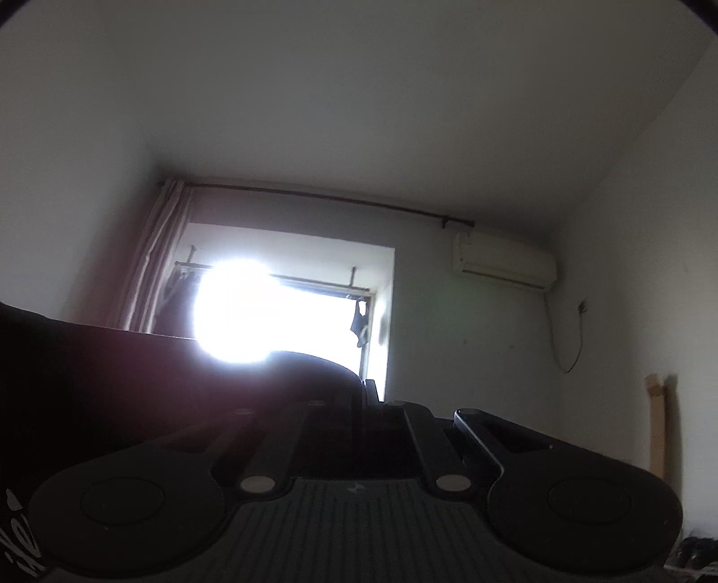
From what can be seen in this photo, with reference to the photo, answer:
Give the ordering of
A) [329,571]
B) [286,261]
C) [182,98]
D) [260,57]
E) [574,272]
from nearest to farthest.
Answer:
[329,571], [260,57], [182,98], [574,272], [286,261]

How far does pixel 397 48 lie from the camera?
3.818 ft

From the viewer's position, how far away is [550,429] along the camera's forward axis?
1.742 m

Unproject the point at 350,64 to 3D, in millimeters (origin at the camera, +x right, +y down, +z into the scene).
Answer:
(-32, -1146, 1279)

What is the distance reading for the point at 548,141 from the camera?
1.455 m

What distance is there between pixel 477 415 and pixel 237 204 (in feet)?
7.769

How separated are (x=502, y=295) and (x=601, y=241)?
2.518ft

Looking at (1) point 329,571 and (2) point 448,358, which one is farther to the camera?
(2) point 448,358

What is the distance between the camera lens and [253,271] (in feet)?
8.015

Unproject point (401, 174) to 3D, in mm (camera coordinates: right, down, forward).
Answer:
(270, -821, 1944)

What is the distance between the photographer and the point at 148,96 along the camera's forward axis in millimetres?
1416

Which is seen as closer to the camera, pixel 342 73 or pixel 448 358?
pixel 342 73

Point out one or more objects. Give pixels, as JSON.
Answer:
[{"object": "black garment", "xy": [135, 380]}, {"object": "wooden plank", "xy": [655, 426]}]

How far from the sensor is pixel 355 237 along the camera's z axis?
84.45 inches

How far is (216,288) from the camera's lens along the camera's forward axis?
2.467 metres

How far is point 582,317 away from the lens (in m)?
1.716

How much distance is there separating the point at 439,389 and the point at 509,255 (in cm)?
97.7

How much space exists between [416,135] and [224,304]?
1.875 metres
